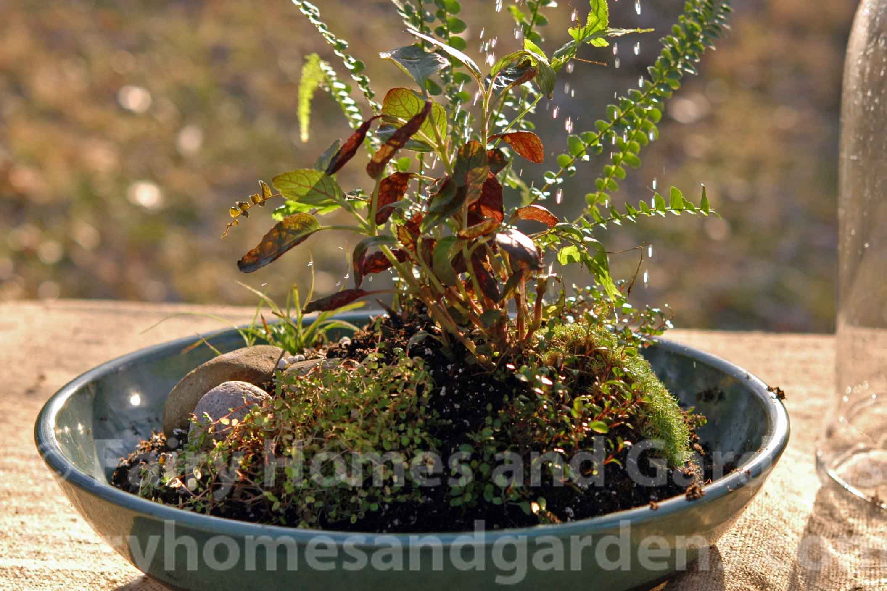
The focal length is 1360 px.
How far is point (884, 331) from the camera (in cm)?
69.6
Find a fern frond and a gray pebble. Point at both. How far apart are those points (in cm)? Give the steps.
Fern frond: at (647, 209), depth ≈ 49.2 cm
Gray pebble: at (223, 406), depth ≈ 52.3 cm
Offset across the image ≈ 17.5 cm
Depth offset = 52.3 − 49.2 = 3.1 cm
Distance = √(offset across the image² + depth offset²) = √(17.5² + 3.1²) = 17.8 cm
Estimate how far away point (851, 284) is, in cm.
68.4
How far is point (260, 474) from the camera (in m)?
0.479
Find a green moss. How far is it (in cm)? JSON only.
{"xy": [620, 375], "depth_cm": 50.3}
